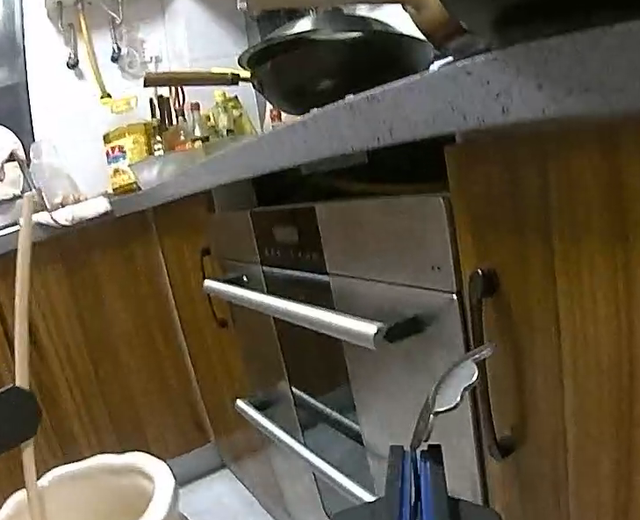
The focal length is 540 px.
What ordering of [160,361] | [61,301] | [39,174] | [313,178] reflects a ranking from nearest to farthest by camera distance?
[313,178], [61,301], [160,361], [39,174]

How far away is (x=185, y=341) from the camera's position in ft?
4.405

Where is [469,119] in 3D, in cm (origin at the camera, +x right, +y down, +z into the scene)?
(8.6, -8.5, 30.7)

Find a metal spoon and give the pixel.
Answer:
[448,390]

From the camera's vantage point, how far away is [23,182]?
5.057ft

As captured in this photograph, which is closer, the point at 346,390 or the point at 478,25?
the point at 478,25

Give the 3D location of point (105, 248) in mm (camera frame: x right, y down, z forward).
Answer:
(-523, -41, 1248)

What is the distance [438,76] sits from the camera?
321mm

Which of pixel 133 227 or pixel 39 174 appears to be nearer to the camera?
pixel 133 227

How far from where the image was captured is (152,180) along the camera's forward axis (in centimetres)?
142.2

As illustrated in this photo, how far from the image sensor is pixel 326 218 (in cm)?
54.3

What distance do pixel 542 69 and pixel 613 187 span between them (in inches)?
2.92

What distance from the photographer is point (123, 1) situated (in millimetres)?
1675

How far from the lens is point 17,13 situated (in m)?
1.659

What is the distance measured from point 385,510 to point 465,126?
0.867 ft

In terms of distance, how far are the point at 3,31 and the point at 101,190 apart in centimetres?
81.5

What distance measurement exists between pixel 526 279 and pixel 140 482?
0.262m

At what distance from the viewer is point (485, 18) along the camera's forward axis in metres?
0.284
